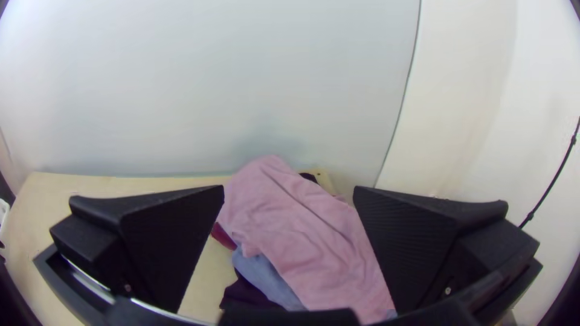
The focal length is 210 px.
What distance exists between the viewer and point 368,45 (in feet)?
1.50

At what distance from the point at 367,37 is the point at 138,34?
0.54 m

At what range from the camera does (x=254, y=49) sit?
40.8 centimetres

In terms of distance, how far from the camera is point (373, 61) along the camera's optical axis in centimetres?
48.2

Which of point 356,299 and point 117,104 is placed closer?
point 356,299

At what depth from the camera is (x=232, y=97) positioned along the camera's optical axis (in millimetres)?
451

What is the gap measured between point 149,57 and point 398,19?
615 mm

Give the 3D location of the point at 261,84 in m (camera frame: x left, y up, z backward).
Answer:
(0.064, 0.121, -0.452)

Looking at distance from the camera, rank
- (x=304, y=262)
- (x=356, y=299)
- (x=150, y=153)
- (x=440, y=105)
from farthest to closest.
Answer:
(x=440, y=105) > (x=150, y=153) > (x=304, y=262) > (x=356, y=299)

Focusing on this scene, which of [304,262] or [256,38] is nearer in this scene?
[304,262]

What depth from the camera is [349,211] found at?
27.3 centimetres

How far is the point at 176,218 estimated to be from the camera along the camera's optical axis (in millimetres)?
61

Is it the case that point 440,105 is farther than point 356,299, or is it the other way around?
point 440,105

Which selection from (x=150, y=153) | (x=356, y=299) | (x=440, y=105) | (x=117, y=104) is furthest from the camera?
(x=440, y=105)

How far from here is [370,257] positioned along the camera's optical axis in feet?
0.69

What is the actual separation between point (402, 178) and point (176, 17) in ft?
2.95

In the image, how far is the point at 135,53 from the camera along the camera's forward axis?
335 mm

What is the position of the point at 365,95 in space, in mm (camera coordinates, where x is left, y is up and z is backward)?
(-202, 116, -530)

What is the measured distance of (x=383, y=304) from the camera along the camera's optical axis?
0.16 metres

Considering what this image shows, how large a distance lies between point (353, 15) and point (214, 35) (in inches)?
12.44

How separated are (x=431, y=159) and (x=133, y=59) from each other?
92.7 centimetres

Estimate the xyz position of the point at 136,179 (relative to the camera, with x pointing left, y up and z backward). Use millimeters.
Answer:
(405, -109, -430)

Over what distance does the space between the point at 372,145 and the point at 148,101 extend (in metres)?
0.65
